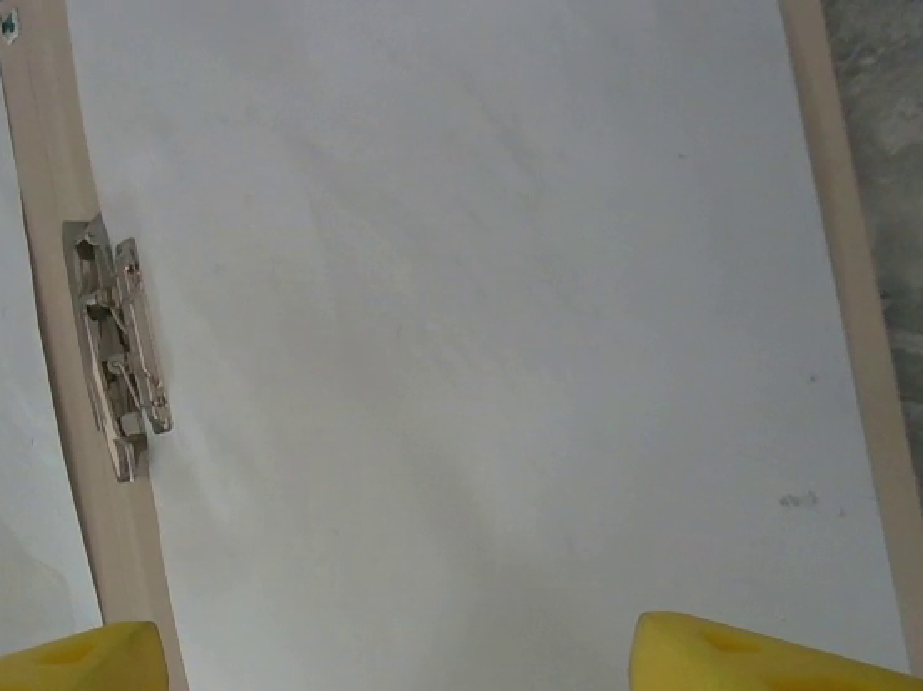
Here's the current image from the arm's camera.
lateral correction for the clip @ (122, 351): Left 10.2 cm.
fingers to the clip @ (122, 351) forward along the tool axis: 16.1 cm.
